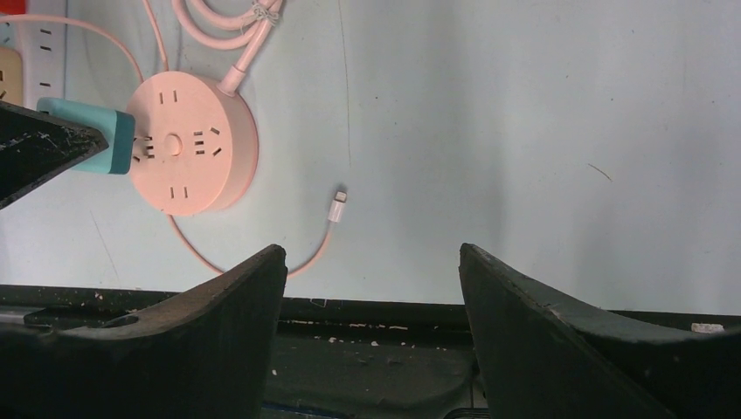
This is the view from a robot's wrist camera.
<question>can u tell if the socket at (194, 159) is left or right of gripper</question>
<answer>left</answer>
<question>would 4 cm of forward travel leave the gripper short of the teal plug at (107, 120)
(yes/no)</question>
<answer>Yes</answer>
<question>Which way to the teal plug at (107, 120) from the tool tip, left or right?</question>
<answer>left</answer>
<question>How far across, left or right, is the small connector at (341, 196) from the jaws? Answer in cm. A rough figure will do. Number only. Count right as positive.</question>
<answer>-2</answer>
